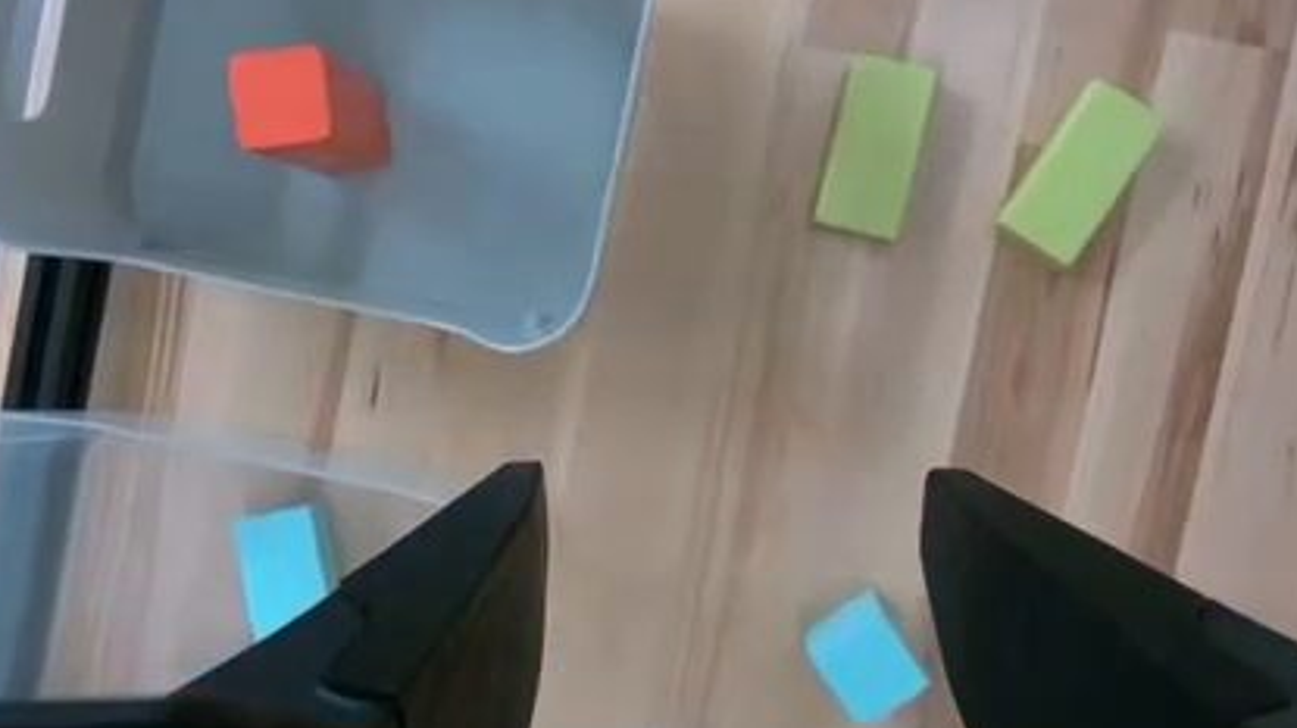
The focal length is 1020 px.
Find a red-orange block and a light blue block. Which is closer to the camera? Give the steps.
Red-orange block: pixel (301, 104), depth ≈ 30.6 cm
Light blue block: pixel (279, 567), depth ≈ 35.2 cm
Depths: 30.6 < 35.2
Answer: red-orange block
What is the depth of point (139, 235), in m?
0.365
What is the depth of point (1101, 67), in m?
0.354
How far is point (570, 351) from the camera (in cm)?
36.5
